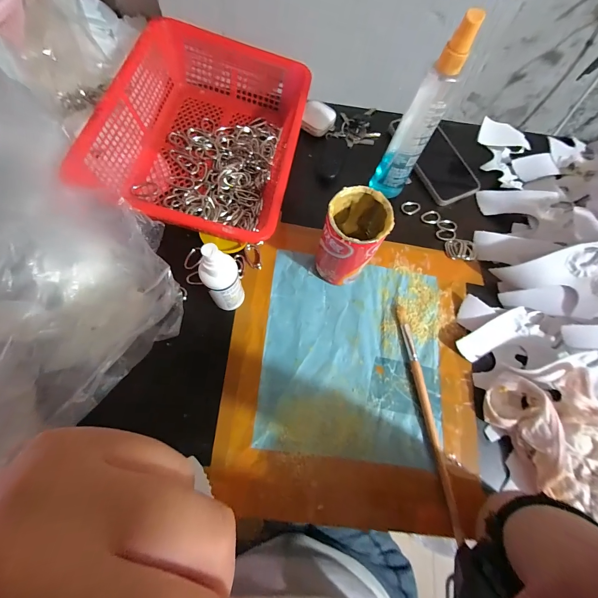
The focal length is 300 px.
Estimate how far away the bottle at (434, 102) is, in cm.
35.2
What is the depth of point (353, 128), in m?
0.47
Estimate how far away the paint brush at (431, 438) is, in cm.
34.6
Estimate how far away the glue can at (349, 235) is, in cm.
34.6
